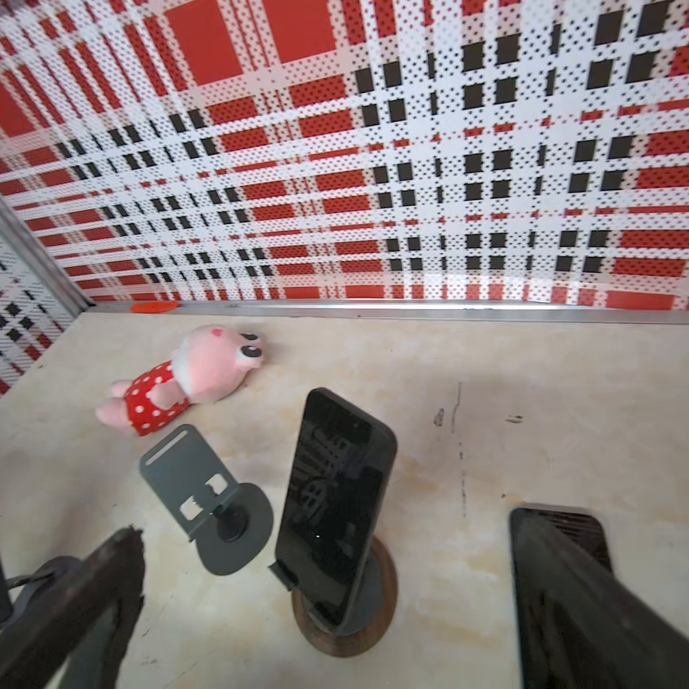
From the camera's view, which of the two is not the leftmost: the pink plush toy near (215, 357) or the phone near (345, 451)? the phone
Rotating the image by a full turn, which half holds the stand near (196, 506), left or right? left
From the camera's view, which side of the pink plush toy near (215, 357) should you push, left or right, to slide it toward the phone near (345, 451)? left
